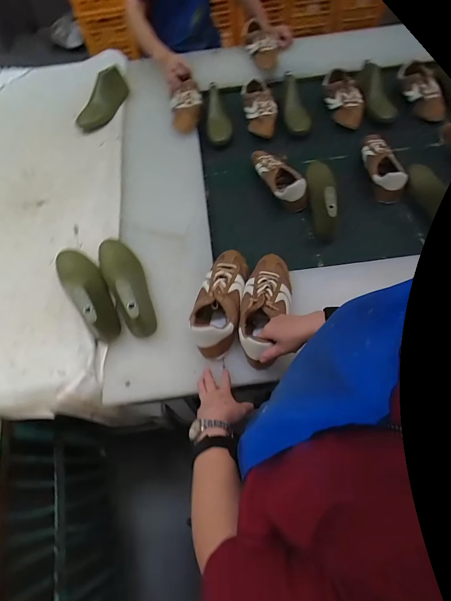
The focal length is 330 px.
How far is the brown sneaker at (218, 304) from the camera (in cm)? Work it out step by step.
Edges: (230, 250), (208, 358)
Physical span across the line of sight ≈ 23.2 cm
Apparent span = √((230 − 208)² + (358 − 250)²) = 110 px
Depth = focal length × physical span ÷ apparent span = 330 × 23.2 ÷ 110 = 69.6 cm
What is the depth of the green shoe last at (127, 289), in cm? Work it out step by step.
Edges: (108, 239), (150, 336)
Physical span across the line of sight ≈ 23.1 cm
Apparent span = √((150 − 108)² + (336 − 239)²) = 106 px
Depth = focal length × physical span ÷ apparent span = 330 × 23.1 ÷ 106 = 71.9 cm
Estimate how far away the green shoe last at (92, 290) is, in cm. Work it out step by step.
Edges: (65, 249), (112, 341)
Physical span across the line of sight ≈ 22.3 cm
Apparent span = √((112 − 65)² + (341 − 249)²) = 103 px
Depth = focal length × physical span ÷ apparent span = 330 × 22.3 ÷ 103 = 71.4 cm
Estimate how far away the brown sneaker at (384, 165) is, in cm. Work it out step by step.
Edges: (371, 134), (396, 201)
Physical span across the line of sight ≈ 20.3 cm
Apparent span = √((396 − 371)² + (201 − 134)²) = 72 px
Depth = focal length × physical span ÷ apparent span = 330 × 20.3 ÷ 72 = 93.0 cm
